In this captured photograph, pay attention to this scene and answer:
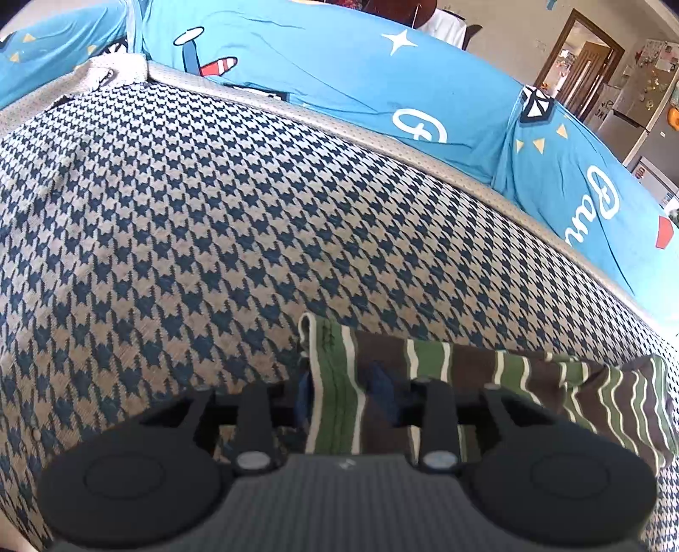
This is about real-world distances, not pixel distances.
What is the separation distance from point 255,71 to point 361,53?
0.162 metres

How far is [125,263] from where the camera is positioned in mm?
186

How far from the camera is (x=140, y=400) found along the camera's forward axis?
0.140m

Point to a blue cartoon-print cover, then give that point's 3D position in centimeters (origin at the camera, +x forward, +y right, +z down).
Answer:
[382, 85], at (35.7, 4.8, -27.8)

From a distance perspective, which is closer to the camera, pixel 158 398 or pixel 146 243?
pixel 158 398

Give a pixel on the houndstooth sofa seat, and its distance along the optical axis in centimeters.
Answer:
(211, 234), 22.5 centimeters

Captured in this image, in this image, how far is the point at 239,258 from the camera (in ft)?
0.726

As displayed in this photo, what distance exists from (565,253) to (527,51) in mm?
3979

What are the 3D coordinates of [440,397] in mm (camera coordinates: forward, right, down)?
(88, 28, 31)

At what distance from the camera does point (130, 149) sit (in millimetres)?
253

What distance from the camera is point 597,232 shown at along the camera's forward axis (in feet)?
1.216

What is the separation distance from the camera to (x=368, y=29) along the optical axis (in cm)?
32.1

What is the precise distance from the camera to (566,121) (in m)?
0.318

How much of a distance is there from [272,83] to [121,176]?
270mm

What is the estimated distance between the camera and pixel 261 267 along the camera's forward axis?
0.223m

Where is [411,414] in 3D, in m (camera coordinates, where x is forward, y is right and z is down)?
(0.095, 0.021, 0.039)

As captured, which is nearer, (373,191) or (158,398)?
(158,398)

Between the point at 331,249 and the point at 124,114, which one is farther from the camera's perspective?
the point at 124,114

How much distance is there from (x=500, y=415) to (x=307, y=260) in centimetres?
18.7
